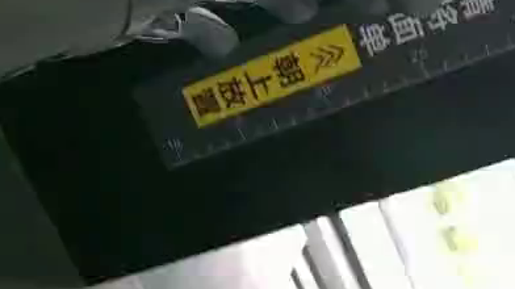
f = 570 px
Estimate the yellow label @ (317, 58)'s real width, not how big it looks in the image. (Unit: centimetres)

Maybe 2.4cm.

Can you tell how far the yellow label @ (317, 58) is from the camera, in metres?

0.287m.

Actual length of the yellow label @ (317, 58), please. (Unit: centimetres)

I'd say 9.6cm.

